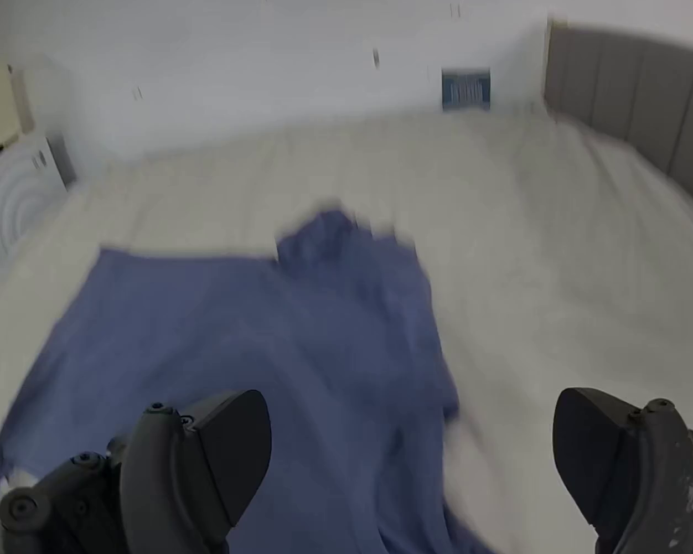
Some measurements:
Which is farther from the spot the photo was taken from, the spot at pixel column 545, row 135 or the spot at pixel column 306, row 319?
(a) the spot at pixel column 306, row 319
(b) the spot at pixel column 545, row 135
(b) the spot at pixel column 545, row 135
Which is farther from the spot the photo was taken from, the spot at pixel column 230, row 108 or the spot at pixel column 357, row 159?
(a) the spot at pixel column 357, row 159
(b) the spot at pixel column 230, row 108
(b) the spot at pixel column 230, row 108
Which is farther from the spot the photo was taken from, the spot at pixel column 341, row 68 or the spot at pixel column 295, row 293?
(a) the spot at pixel column 341, row 68
(b) the spot at pixel column 295, row 293
(a) the spot at pixel column 341, row 68
how far is it the spot at pixel column 263, row 12 to the spot at pixel column 295, row 293
(a) 1008 mm
(b) 2592 mm
(c) 1617 mm
(a) 1008 mm
Please estimate how far the spot at pixel column 230, row 108 lies from the spot at pixel column 306, row 319.
(a) 1724 mm
(b) 618 mm
(c) 2878 mm
(d) 1033 mm
(d) 1033 mm
